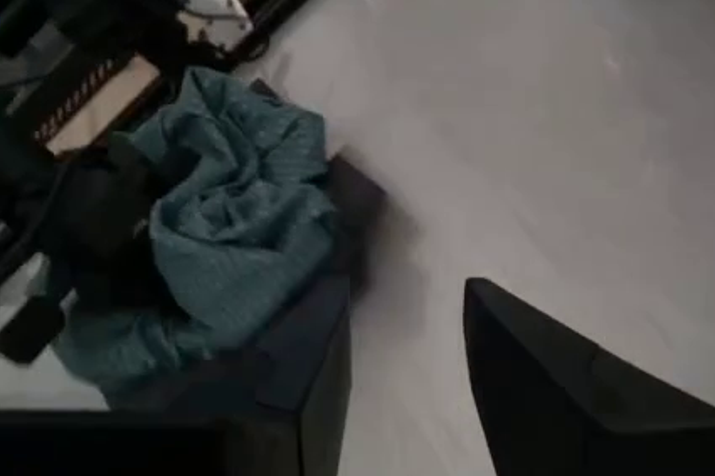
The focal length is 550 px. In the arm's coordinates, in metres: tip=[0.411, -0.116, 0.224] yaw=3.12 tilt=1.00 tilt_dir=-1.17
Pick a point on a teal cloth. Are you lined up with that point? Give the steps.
Teal cloth: pixel (243, 221)
Where the gripper would land, going straight down: (611, 432)
Gap right in the image ~ -0.167 m
Gap up in the image ~ 0.120 m
Image right, in the arm's axes = (cos(yaw), sin(yaw)) = (cos(3.12), sin(3.12)) = (-1.000, 0.022)
Image up, in the arm's axes = (-sin(yaw), cos(yaw)) = (-0.022, -1.000)
Move = gap right * image right + gap up * image up = -0.167 * (-1.000, 0.022) + 0.120 * (-0.022, -1.000) = (0.164, -0.124) m
Target = tip + move = (0.411, -0.116) + (0.164, -0.124) = (0.575, -0.240) m
Distance to move = sqrt(0.164**2 + (-0.124)**2) = 0.206 m
Lined up (within 0.02 m)? 0.206 >= 0.02, so no
